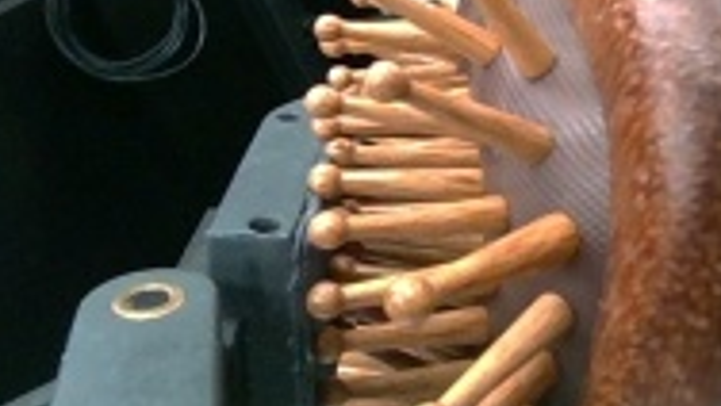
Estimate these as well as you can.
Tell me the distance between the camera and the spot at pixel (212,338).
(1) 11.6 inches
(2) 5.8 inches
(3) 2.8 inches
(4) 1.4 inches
3
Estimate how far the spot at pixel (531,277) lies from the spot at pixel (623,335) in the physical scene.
0.7 inches
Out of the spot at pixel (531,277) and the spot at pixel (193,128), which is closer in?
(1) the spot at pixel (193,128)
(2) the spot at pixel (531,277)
2
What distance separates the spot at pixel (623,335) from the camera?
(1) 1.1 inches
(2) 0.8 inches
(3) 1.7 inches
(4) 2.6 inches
4
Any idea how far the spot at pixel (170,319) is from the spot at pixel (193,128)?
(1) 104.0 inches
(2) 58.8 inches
2
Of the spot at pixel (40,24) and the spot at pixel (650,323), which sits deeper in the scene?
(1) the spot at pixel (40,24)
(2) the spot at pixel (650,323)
1
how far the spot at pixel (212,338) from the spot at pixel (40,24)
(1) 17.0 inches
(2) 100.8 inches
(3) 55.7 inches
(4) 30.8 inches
3
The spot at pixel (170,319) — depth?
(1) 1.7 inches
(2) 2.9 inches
2
